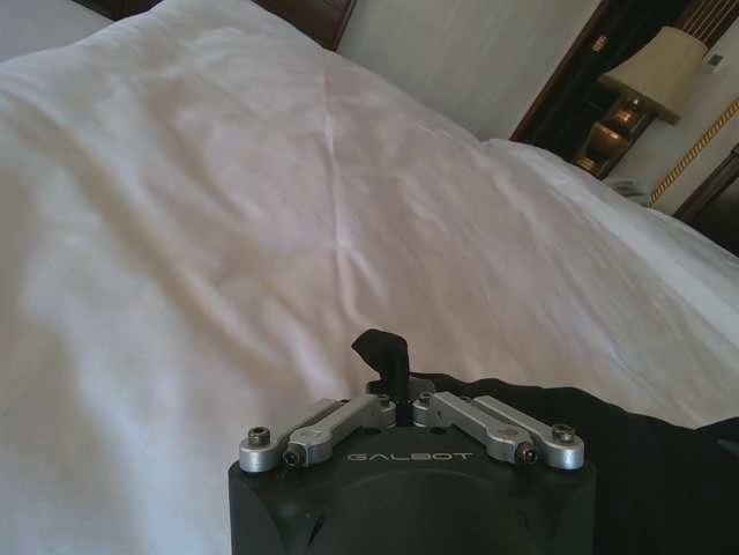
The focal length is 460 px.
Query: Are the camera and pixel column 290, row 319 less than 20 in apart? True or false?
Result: true
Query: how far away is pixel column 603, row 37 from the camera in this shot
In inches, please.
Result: 122.6
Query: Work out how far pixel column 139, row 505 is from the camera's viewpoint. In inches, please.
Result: 6.1
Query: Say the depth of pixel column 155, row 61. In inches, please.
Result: 20.9
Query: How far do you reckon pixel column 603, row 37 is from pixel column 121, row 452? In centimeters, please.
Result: 382.4
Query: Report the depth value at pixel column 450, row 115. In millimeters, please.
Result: 3421
